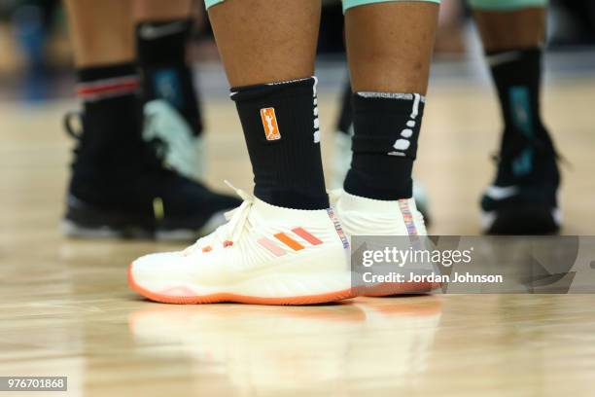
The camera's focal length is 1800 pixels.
Please compare the white sneaker at x=253, y=260 and the black crew sock at x=520, y=113 and say which is nearer to the camera. white sneaker
From where this photo was taken, how far away is the spot at pixel x=285, y=83 (meters)? 2.26
Please compute the straight-line distance between the orange sole accent at x=240, y=298 and the black shoe sole at x=130, y=224. Report lengths in meters. 0.69
Next: the orange sole accent at x=240, y=298 or the black shoe sole at x=130, y=224, which is closer to the camera? orange sole accent
the depth at the black sneaker at x=134, y=191 (meters)? 2.96
